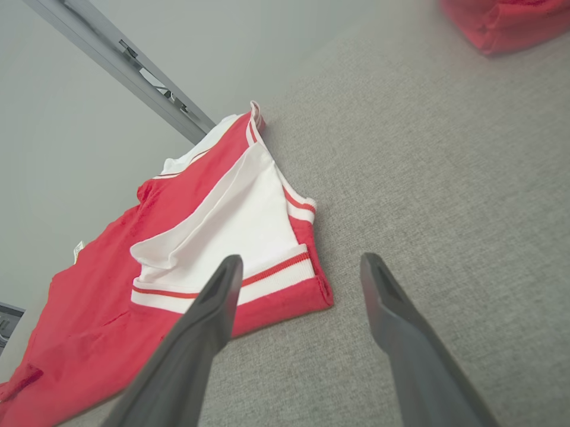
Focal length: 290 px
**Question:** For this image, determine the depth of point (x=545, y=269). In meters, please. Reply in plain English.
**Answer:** That's 0.097m.

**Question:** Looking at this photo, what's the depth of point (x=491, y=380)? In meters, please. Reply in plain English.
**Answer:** 0.090m, roughly.

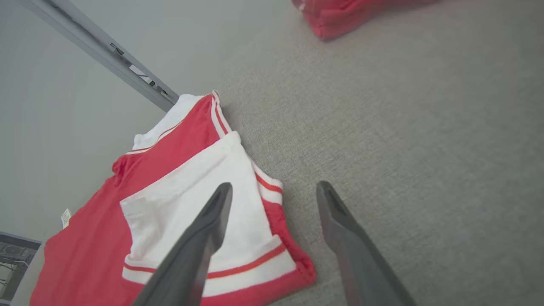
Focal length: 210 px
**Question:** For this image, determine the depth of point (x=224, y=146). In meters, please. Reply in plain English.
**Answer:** That's 0.194m.

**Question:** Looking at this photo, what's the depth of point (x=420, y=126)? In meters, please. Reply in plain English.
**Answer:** 0.115m, roughly.

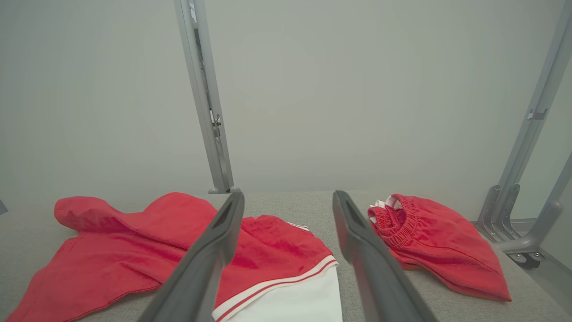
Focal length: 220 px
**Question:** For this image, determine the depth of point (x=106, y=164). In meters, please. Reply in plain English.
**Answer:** That's 0.771m.

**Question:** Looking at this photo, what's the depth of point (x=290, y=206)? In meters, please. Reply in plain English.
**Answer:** 0.443m, roughly.

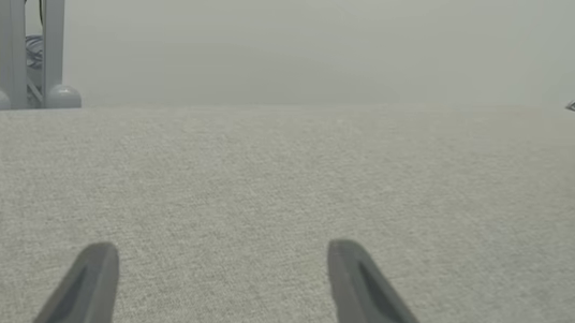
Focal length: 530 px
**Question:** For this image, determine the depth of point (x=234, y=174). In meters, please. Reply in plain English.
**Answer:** That's 0.295m.

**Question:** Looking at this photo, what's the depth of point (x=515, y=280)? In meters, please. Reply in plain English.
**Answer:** 0.271m, roughly.

